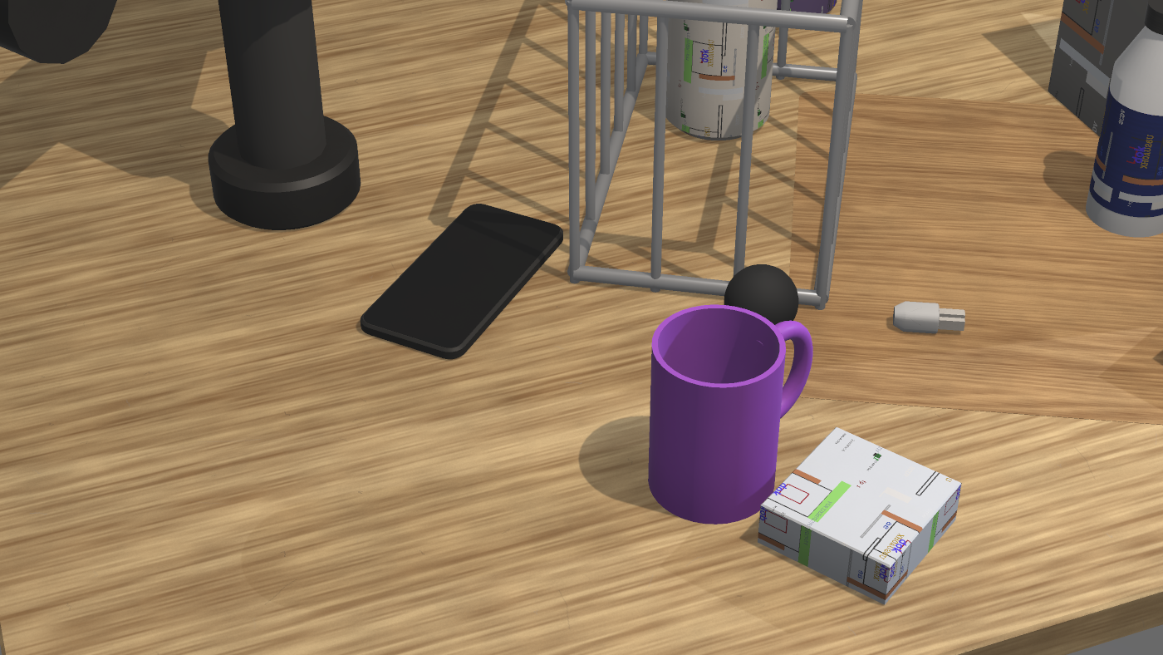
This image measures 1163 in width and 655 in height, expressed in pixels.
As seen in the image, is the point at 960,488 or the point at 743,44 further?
the point at 743,44

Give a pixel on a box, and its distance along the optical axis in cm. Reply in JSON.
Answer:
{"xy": [859, 514], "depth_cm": 90.6}

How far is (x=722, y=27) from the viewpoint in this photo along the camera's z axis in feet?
3.849

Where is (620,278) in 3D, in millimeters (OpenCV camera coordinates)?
(23, -30, 1094)

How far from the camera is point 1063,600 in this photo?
35.32 inches

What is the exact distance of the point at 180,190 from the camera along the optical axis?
118.6 centimetres

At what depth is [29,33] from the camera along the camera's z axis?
0.909 meters

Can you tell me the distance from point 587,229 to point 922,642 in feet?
1.207

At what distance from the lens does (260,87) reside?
1.106 meters

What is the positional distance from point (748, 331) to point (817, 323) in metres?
0.146

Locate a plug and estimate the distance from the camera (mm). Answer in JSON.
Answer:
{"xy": [927, 317], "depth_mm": 1056}

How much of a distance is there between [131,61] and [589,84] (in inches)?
16.09

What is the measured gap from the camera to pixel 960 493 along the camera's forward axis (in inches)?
37.71

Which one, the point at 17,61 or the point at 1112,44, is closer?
the point at 1112,44

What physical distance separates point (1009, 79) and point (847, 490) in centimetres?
48.6

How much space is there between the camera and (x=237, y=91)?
1.118 m

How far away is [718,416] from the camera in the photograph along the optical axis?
896 millimetres

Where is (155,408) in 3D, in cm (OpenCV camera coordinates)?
(-23.5, 4.5, 101.4)
